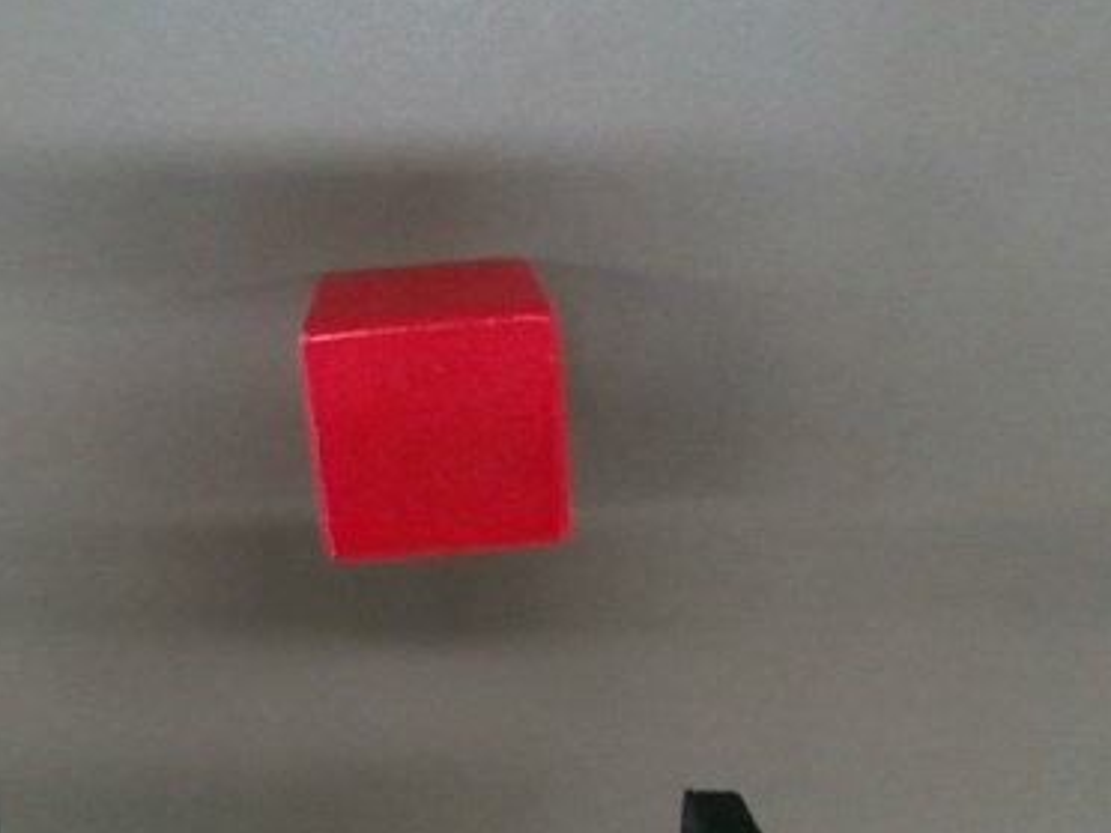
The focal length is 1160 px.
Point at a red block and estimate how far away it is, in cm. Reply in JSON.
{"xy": [428, 362], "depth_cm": 21.8}
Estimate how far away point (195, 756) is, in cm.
30.1
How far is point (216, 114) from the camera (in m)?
0.25
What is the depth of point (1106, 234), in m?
0.27
